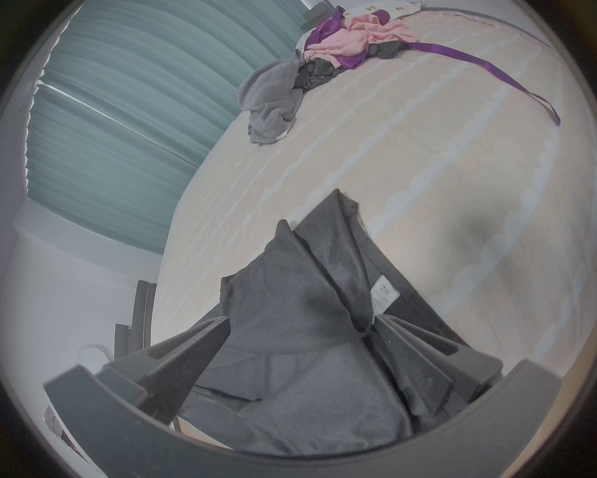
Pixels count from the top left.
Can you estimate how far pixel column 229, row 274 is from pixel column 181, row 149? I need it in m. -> 1.628 m
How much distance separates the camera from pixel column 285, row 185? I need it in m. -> 0.220 m
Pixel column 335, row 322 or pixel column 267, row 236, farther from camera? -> Pixel column 267, row 236
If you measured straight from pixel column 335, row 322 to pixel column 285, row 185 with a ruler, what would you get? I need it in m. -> 0.181 m
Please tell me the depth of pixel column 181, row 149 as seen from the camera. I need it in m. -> 1.180 m
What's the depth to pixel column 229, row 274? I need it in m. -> 0.241 m
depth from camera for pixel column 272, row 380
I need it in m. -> 0.122 m
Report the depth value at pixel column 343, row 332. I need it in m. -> 0.103 m
